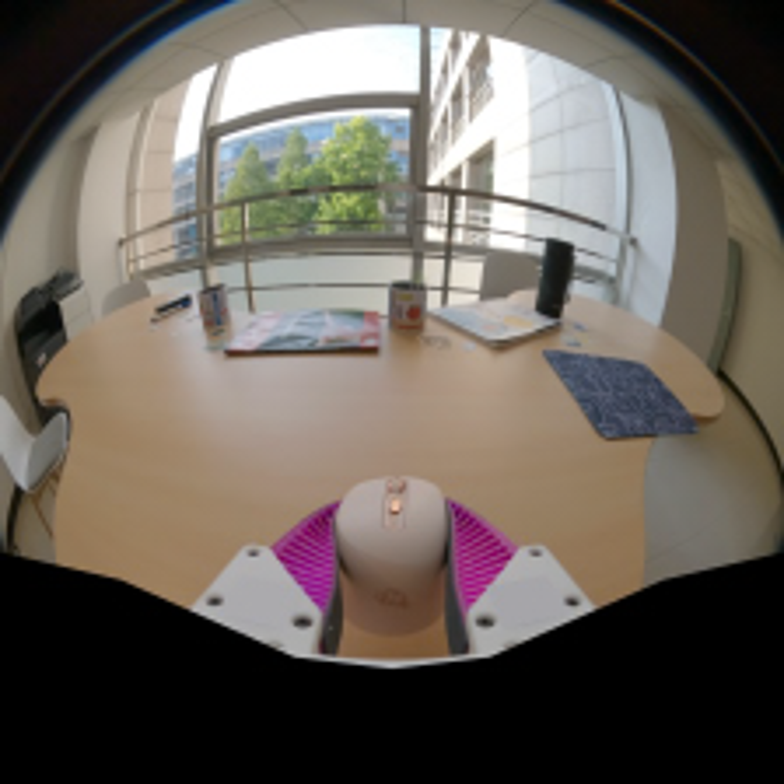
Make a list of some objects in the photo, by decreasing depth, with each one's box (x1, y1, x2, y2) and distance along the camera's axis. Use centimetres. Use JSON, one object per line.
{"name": "white chair", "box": [480, 252, 539, 301], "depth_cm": 139.1}
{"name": "black cylindrical speaker", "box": [536, 238, 574, 318], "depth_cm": 64.1}
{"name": "magazine", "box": [430, 298, 560, 346], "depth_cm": 62.8}
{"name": "small can", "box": [200, 284, 231, 332], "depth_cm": 59.2}
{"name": "magazine", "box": [224, 308, 382, 357], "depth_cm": 56.1}
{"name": "small can", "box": [388, 280, 427, 329], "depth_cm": 53.7}
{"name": "dark blue cloth", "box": [542, 350, 696, 438], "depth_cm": 40.3}

